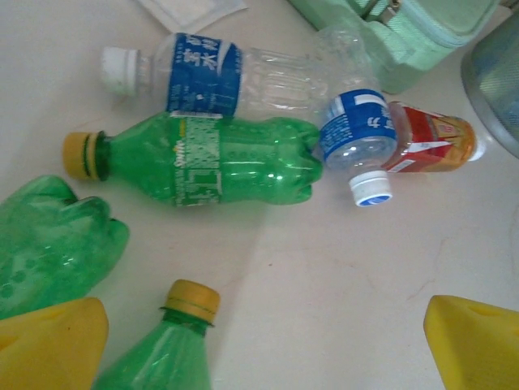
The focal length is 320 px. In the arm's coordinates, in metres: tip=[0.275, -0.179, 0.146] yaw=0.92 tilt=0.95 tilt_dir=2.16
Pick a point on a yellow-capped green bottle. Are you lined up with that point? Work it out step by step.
Yellow-capped green bottle: pixel (170, 349)
Going straight down, the gripper lands at: (197, 325)
Offset right in the image ≈ -0.013 m
Offset up in the image ≈ -0.011 m
Image right, in the arm's axes = (cos(yaw), sin(yaw)) = (cos(0.92), sin(0.92)) = (0.606, 0.796)
Image up, in the arm's axes = (-sin(yaw), cos(yaw)) = (-0.796, 0.606)
Move = offset right × image right + offset up × image up = -0.013 × (0.606, 0.796) + (-0.011) × (-0.796, 0.606) = (0.001, -0.017) m
New position = tip + move = (0.275, -0.179) + (0.001, -0.017) = (0.276, -0.196) m
Distance to move = √(0.001² + (-0.017)²) = 0.017 m
Lined up (within 0.02 m)? 0.017 < 0.02, so yes
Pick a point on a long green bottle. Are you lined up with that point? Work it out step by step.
Long green bottle: pixel (219, 158)
Going straight down, the gripper lands at: (197, 325)
Offset right in the image ≈ 0.002 m
Offset up in the image ≈ 0.091 m
Image right, in the arm's axes = (cos(yaw), sin(yaw)) = (cos(0.92), sin(0.92)) = (0.606, 0.796)
Image up, in the arm's axes = (-sin(yaw), cos(yaw)) = (-0.796, 0.606)
Move = offset right × image right + offset up × image up = 0.002 × (0.606, 0.796) + 0.091 × (-0.796, 0.606) = (-0.071, 0.057) m
New position = tip + move = (0.275, -0.179) + (-0.071, 0.057) = (0.204, -0.122) m
Distance to move = √((-0.071)² + 0.057²) = 0.091 m
Lined up (within 0.02 m)? 0.091 ≥ 0.02, so no
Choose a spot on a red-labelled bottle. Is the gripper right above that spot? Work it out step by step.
Red-labelled bottle: pixel (426, 138)
Going straight down, the gripper lands at: (197, 325)
Offset right in the image ≈ 0.186 m
Offset up in the image ≈ 0.152 m
Image right, in the arm's axes = (cos(yaw), sin(yaw)) = (cos(0.92), sin(0.92)) = (0.606, 0.796)
Image up, in the arm's axes = (-sin(yaw), cos(yaw)) = (-0.796, 0.606)
Move = offset right × image right + offset up × image up = 0.186 × (0.606, 0.796) + 0.152 × (-0.796, 0.606) = (-0.008, 0.240) m
New position = tip + move = (0.275, -0.179) + (-0.008, 0.240) = (0.267, 0.061) m
Distance to move = √((-0.008)² + 0.240²) = 0.240 m
Lined up (within 0.02 m)? 0.240 ≥ 0.02, so no
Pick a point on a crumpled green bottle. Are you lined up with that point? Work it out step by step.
Crumpled green bottle: pixel (49, 244)
Going straight down, the gripper lands at: (197, 325)
Offset right in the image ≈ -0.075 m
Offset up in the image ≈ 0.034 m
Image right, in the arm's axes = (cos(yaw), sin(yaw)) = (cos(0.92), sin(0.92)) = (0.606, 0.796)
Image up, in the arm's axes = (-sin(yaw), cos(yaw)) = (-0.796, 0.606)
Move = offset right × image right + offset up × image up = -0.075 × (0.606, 0.796) + 0.034 × (-0.796, 0.606) = (-0.073, -0.039) m
New position = tip + move = (0.275, -0.179) + (-0.073, -0.039) = (0.202, -0.218) m
Distance to move = √((-0.073)² + (-0.039)²) = 0.083 m
Lined up (within 0.02 m)? 0.083 ≥ 0.02, so no
